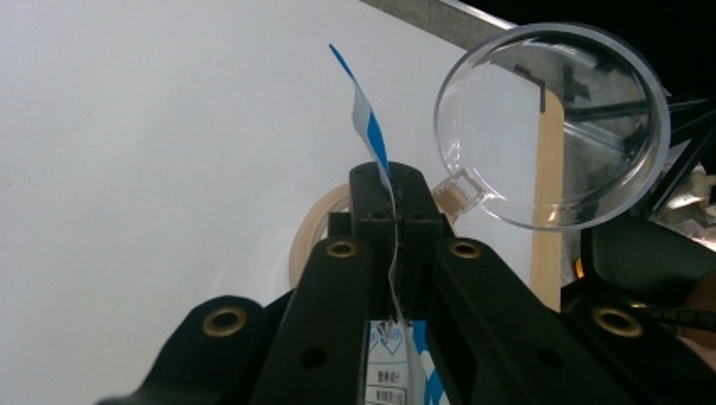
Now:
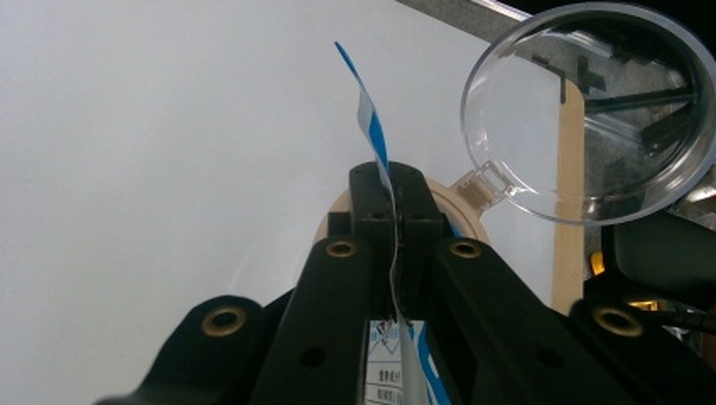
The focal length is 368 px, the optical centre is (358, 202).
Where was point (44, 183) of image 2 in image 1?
[26, 186]
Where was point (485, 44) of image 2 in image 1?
[462, 52]
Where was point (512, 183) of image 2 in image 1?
[483, 189]
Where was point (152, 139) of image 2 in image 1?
[136, 144]
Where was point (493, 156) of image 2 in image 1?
[466, 164]
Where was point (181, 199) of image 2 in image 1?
[164, 204]
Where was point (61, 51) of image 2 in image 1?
[45, 55]
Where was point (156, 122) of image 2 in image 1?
[140, 127]
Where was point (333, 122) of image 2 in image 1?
[317, 128]
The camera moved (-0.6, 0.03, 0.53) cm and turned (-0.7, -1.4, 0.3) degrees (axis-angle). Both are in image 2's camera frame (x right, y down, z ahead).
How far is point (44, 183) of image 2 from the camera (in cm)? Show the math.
Same point in image 1: (26, 186)
Lens distortion: small
Without the rotation = (26, 186) rotated by (0.7, 1.4, -0.3) degrees = (42, 184)
Shift in x = 42 − 44 = -2 px, too small to triangulate
Depth ≈ 21.3 cm
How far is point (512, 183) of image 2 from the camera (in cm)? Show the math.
Same point in image 1: (483, 189)
Lens distortion: small
Without the rotation = (483, 189) rotated by (0.7, 1.4, -0.3) degrees = (493, 184)
Shift in x = 493 − 512 = -19 px
Pixels from centre = 493 − 358 = 135 px
Depth = (focal length × move right − pixels from centre × move ahead) / shift = (368 × (-0.6) − 135 × 0.53) / (-19) = (-220.8 − 71.55) / (-19) = -292.35 / (-19) = 15.4 cm
